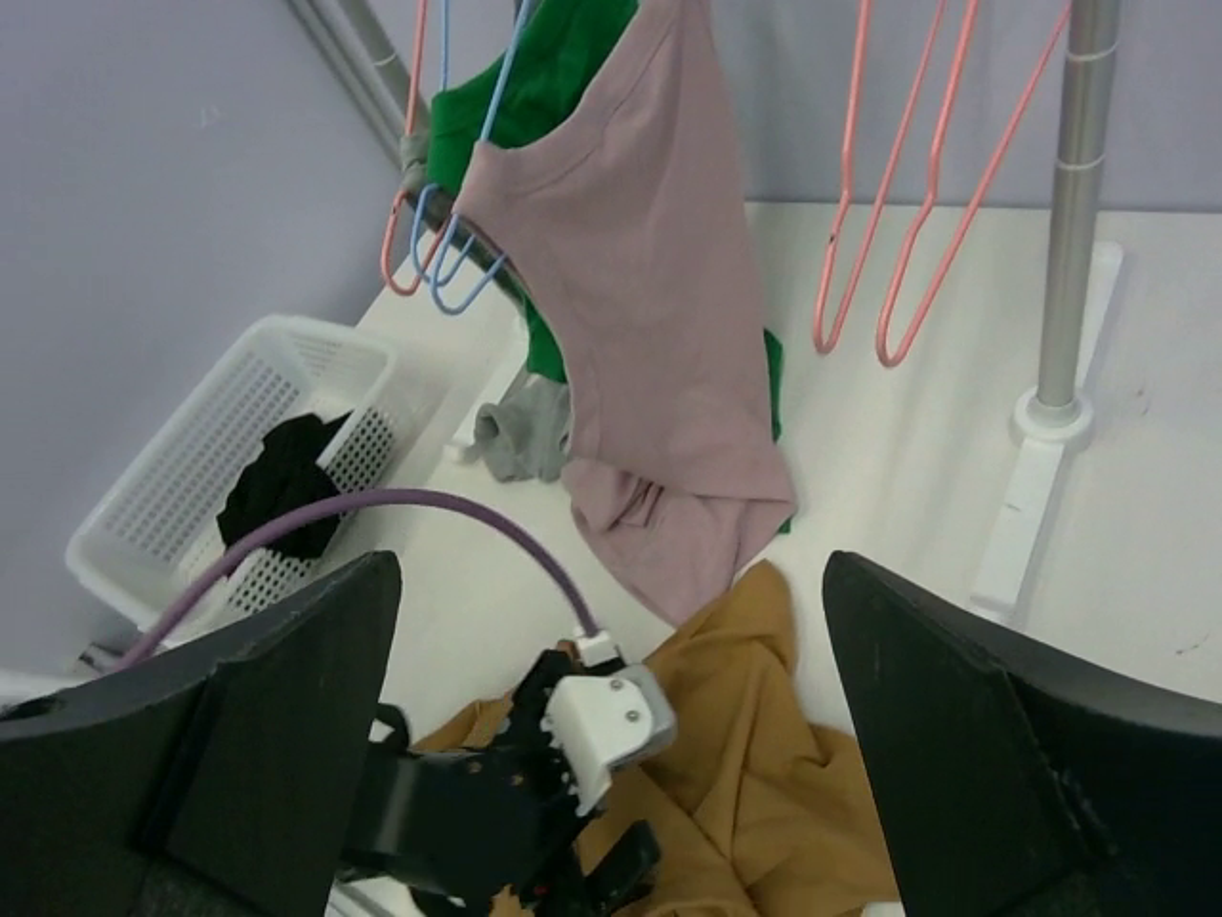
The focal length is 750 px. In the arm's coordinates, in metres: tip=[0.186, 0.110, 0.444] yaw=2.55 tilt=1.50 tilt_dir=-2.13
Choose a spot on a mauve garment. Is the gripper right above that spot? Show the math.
Mauve garment: pixel (617, 218)
Where the gripper would land: (838, 859)
Offset right in the picture ≈ -0.061 m
Offset up in the picture ≈ 0.363 m
Picture right, in the arm's axes = (cos(yaw), sin(yaw)) = (cos(2.55), sin(2.55)) = (-0.830, 0.558)
Picture up, in the arm's axes = (-sin(yaw), cos(yaw)) = (-0.558, -0.830)
Move = offset right × picture right + offset up × picture up = -0.061 × (-0.830, 0.558) + 0.363 × (-0.558, -0.830) = (-0.152, -0.335) m
Target = tip + move = (0.186, 0.110) + (-0.152, -0.335) = (0.034, -0.225) m
Distance to move = √((-0.152)² + (-0.335)²) = 0.368 m
Lined up (within 0.02 m)? 0.368 ≥ 0.02, so no
